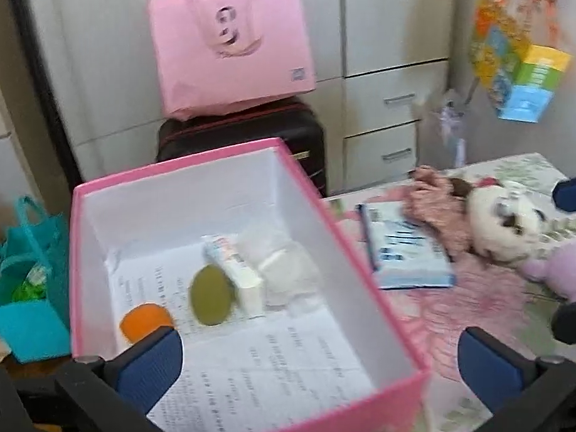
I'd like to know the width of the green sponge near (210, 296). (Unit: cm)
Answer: I'd say 4.6 cm.
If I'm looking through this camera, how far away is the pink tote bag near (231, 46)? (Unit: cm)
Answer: Depth: 89.8 cm.
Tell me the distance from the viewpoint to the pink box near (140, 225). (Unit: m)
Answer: 0.453 m from the camera.
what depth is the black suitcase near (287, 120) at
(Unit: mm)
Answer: I'd estimate 980 mm.
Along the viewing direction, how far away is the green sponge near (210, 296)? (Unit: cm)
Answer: About 40.4 cm from the camera.
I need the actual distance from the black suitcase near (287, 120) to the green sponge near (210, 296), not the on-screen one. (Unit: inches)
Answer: Just about 25.3 in.
